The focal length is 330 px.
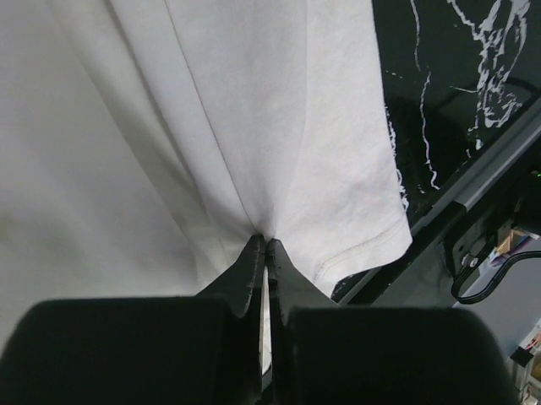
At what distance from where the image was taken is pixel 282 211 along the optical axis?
0.156 m

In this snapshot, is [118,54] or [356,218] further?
[356,218]

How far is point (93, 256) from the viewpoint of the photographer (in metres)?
0.131

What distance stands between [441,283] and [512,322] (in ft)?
1.051

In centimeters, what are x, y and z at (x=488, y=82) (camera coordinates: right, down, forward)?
(14.3, -8.1, 21.5)

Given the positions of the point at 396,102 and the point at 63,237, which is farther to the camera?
the point at 396,102

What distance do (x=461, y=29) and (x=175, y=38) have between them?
161mm

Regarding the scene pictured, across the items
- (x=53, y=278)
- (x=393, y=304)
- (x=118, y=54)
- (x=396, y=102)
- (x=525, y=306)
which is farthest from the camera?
(x=525, y=306)

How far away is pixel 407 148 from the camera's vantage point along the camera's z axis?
19.7 cm

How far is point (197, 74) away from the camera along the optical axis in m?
0.115

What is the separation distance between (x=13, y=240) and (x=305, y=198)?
0.390ft

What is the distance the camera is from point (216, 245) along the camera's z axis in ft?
0.499

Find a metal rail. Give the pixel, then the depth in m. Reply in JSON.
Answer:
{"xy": [473, 190], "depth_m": 0.270}

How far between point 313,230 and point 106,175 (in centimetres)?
10.0

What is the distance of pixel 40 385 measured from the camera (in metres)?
0.028

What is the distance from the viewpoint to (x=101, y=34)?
0.100m

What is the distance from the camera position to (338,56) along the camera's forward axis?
0.143 metres

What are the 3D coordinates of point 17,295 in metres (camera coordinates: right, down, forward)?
(-0.096, 0.034, 0.123)
